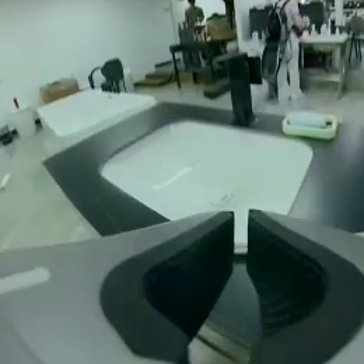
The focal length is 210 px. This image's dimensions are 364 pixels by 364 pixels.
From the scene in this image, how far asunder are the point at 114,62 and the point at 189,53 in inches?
59.28

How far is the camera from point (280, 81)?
2.29 meters

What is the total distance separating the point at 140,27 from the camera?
4.39 metres

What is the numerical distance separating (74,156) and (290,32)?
2531 mm

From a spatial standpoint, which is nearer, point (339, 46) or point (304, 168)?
point (304, 168)

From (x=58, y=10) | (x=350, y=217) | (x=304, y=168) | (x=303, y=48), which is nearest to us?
(x=350, y=217)

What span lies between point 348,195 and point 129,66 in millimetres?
5516

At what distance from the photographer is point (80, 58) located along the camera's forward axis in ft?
13.19

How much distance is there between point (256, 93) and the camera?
2790 millimetres

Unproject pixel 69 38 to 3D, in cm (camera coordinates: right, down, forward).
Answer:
(-253.5, -269.9, 367.7)

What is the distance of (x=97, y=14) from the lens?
146.04 inches

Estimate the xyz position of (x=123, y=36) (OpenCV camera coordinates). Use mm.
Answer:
(-1570, -3247, 4306)

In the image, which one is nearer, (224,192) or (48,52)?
(224,192)

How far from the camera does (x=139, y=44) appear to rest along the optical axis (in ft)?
15.10

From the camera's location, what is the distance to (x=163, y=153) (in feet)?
1.74

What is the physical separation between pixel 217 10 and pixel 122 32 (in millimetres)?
2580

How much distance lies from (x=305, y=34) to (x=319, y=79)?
752mm

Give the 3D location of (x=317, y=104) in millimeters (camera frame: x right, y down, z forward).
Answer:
(1633, -878, 2102)

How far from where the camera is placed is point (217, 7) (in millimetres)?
4291

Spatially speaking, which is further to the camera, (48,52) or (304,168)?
(48,52)

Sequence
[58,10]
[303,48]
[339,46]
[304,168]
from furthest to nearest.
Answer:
[58,10]
[303,48]
[339,46]
[304,168]

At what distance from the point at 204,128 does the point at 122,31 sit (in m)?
5.12

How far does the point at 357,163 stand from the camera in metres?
0.30
